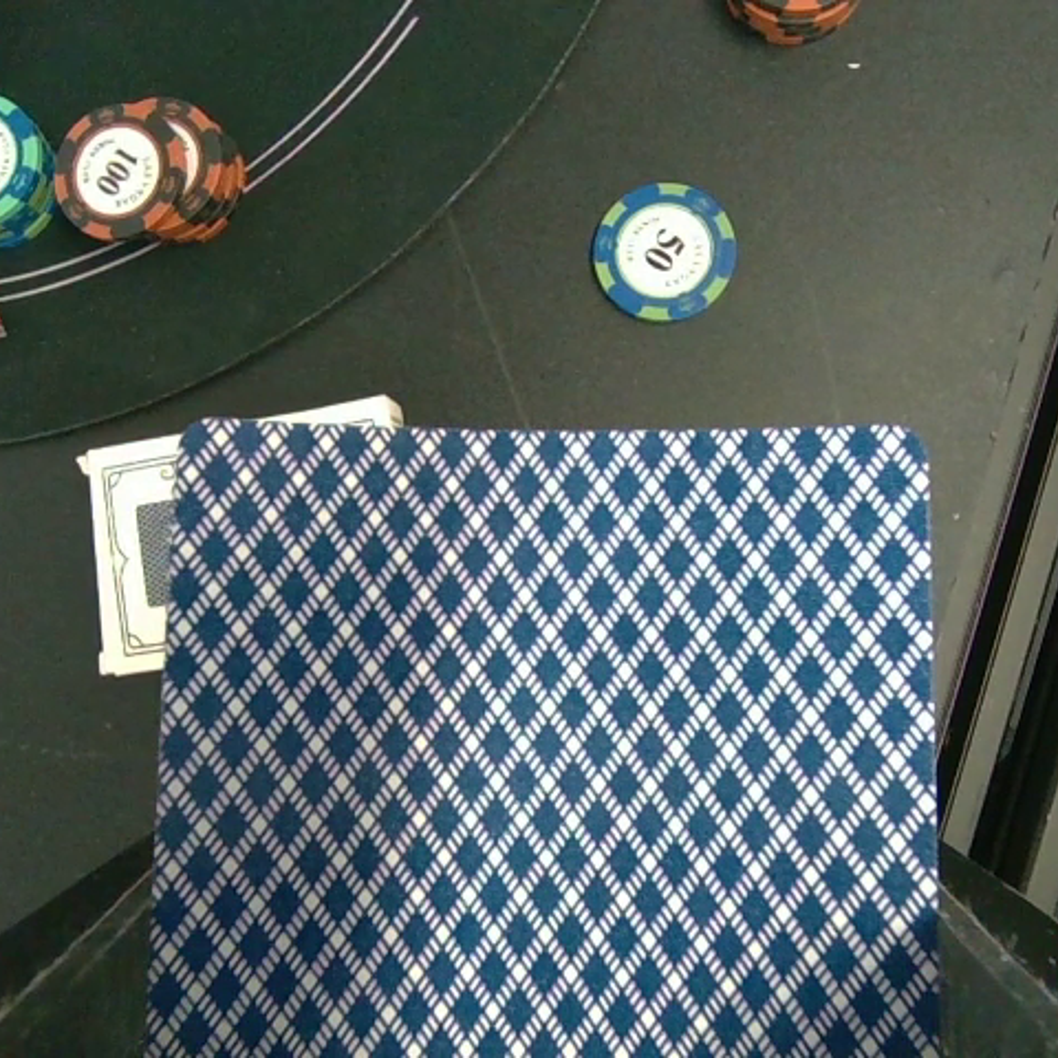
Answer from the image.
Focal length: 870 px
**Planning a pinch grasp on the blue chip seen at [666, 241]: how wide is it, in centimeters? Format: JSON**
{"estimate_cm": 4.0}

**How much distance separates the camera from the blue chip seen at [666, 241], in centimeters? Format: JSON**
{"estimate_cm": 24.6}

